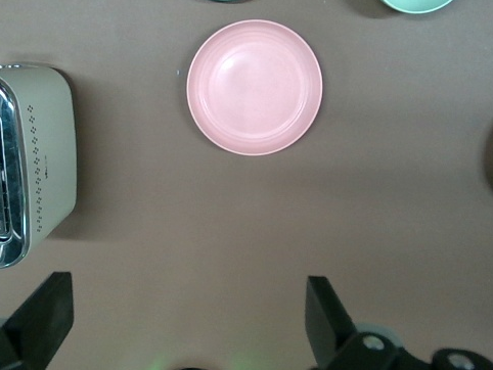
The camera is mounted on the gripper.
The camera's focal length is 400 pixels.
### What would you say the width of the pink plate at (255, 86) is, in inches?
about 8.0 inches

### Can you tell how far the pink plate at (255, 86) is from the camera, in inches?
about 23.9 inches

